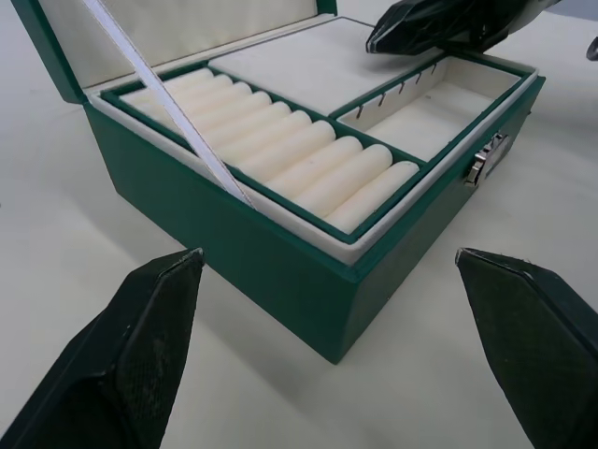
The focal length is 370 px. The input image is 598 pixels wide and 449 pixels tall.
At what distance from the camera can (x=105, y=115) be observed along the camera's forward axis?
178 mm

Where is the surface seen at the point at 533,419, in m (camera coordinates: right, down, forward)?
(0.045, 0.037, 0.069)

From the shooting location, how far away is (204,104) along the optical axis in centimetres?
19.5

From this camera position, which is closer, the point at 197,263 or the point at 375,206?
the point at 197,263

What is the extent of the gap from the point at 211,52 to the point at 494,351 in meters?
0.241

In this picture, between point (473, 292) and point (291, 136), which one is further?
point (291, 136)

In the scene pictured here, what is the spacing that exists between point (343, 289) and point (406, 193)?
4.7cm

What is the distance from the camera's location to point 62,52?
17.6 centimetres

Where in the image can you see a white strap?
(180, 118)

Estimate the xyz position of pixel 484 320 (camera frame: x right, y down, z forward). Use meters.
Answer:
(0.045, 0.023, 0.087)

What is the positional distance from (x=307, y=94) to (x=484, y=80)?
12.2 centimetres

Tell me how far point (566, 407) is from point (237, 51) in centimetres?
25.2

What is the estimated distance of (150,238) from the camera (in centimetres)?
19.6

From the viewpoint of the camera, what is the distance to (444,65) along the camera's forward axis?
0.247 metres

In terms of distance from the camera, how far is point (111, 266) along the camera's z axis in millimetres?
183

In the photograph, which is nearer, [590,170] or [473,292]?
[473,292]

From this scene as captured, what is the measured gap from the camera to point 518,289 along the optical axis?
0.074m

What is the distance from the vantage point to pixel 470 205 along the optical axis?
222 mm
